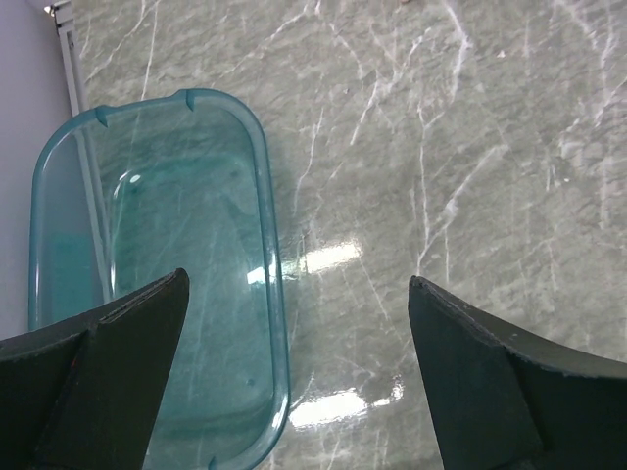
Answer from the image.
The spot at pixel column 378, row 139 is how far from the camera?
The camera is 43.4 centimeters from the spot at pixel column 378, row 139.
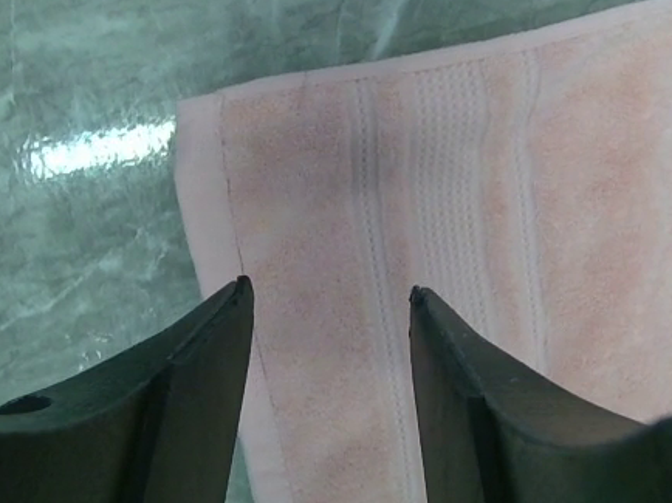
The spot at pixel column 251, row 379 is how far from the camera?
The camera is 24.9 centimeters from the spot at pixel column 251, row 379.
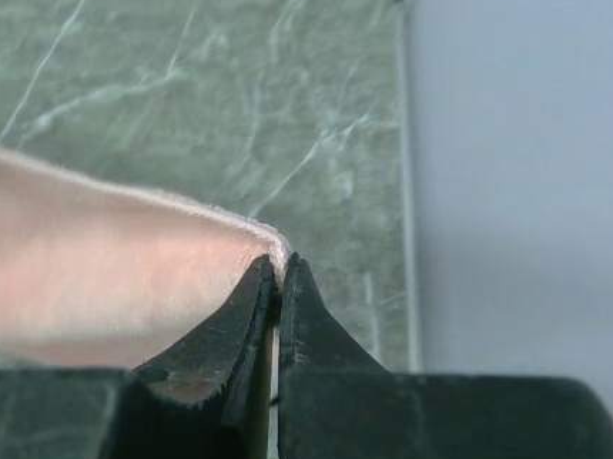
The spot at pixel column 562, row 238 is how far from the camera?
The camera is 38.9 centimeters from the spot at pixel column 562, row 238.
